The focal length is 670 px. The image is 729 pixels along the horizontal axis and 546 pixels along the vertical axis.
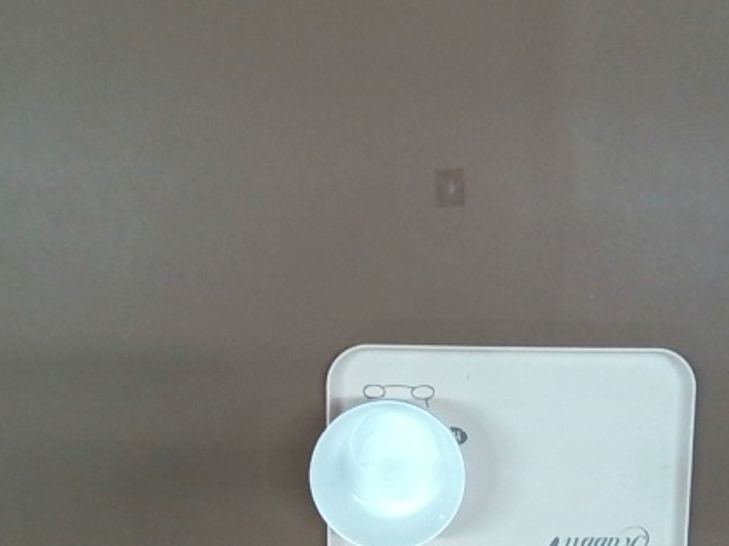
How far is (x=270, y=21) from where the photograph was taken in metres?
0.567

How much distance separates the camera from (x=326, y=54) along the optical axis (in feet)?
1.847

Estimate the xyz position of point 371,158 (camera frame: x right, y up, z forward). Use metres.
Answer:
(0.007, 0.092, 0.560)

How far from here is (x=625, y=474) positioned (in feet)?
1.765

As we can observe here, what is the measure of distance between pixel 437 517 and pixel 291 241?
25.2 cm

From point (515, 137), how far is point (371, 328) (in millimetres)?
195

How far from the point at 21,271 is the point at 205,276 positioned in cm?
15.6

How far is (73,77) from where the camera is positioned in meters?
0.582

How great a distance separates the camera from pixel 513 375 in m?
0.548

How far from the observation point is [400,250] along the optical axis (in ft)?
1.830

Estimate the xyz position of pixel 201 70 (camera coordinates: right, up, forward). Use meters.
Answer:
(-0.130, 0.163, 0.573)

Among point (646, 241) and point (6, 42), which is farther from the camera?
point (6, 42)

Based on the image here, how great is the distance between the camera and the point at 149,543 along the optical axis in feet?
1.898

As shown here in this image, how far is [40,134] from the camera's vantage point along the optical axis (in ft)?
1.920

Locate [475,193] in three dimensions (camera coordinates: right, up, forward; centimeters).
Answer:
(9.1, 6.4, 55.2)

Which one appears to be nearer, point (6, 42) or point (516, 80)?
point (516, 80)

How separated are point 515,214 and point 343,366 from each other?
0.622 ft

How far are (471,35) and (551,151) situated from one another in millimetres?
113

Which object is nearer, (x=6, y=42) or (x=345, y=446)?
(x=345, y=446)

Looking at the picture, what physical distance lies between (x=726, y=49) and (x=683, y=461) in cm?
34.0

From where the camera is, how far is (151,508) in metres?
0.578
